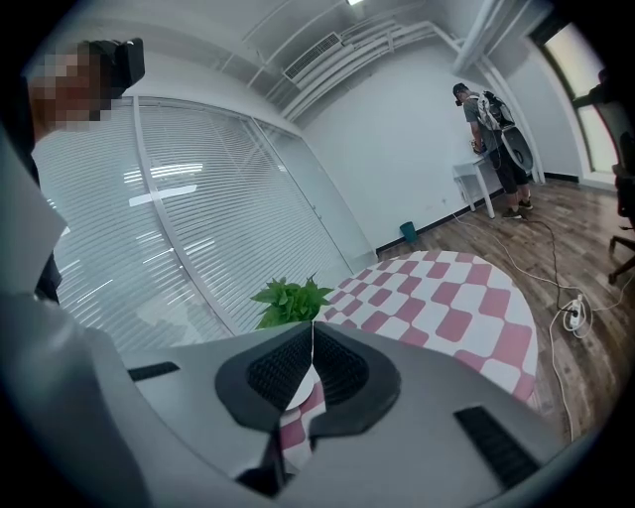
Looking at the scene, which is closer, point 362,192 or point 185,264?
point 185,264

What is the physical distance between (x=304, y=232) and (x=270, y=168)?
609mm

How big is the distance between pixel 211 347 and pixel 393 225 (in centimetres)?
256.8

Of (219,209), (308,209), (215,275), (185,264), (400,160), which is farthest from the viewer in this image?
(400,160)

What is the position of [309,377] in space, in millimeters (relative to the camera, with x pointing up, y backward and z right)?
(-361, -346, -21)

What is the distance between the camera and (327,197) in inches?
69.71

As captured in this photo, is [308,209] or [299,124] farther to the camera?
[299,124]

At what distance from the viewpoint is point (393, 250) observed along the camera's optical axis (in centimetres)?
223.3

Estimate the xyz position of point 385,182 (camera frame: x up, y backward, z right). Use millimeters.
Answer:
(1030, -2051, 1049)

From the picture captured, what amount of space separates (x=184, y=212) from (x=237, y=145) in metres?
0.741

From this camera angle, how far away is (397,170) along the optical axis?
192.6 cm

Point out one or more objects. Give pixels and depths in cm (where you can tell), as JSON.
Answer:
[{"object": "distant person", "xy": [494, 123]}, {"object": "plant", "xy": [289, 302], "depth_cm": 36.6}, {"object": "table", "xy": [447, 297], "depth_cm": 30.4}]

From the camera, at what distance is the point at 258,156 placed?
104.2cm

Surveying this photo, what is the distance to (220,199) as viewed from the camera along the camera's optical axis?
66.0 cm

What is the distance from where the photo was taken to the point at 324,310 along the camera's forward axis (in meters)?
0.636

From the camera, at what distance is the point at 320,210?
4.847 ft

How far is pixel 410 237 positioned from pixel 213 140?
8.446ft

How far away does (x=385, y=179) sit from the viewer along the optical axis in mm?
2038
